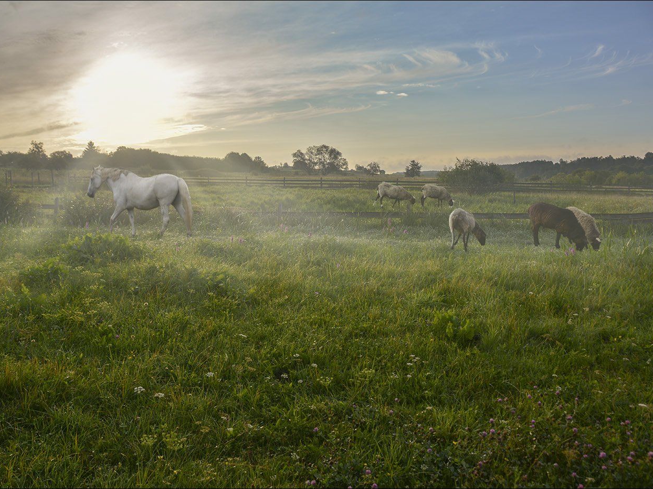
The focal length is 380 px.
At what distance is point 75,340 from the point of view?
4.53m

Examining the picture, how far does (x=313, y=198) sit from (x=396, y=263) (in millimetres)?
4208

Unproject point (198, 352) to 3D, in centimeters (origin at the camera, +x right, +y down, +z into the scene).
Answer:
(-150, 126, 436)

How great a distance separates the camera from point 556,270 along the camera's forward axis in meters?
7.03

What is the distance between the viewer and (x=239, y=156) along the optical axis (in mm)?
9017

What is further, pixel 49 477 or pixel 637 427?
pixel 637 427

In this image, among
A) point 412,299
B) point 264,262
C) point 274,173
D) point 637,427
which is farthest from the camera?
point 274,173

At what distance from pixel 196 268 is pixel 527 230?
6.74 metres

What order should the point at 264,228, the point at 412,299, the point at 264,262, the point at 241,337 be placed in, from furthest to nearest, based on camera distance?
the point at 264,228
the point at 264,262
the point at 412,299
the point at 241,337

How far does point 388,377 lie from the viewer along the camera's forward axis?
3.96 m

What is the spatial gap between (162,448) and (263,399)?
3.16 ft

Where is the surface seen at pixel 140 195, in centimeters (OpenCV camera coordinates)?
(-484, -127, 972)

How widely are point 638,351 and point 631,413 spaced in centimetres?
161

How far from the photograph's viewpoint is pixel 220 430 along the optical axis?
3227 mm

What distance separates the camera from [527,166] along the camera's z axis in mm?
7659

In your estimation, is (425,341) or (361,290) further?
(361,290)

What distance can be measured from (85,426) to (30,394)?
75 centimetres

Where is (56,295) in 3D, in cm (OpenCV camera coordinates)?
(-395, 74, 542)

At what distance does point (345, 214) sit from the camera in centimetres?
1068

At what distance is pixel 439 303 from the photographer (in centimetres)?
594

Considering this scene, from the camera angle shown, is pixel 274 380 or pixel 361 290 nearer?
pixel 274 380

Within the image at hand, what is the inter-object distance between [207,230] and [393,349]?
7.41m

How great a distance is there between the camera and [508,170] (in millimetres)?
7981
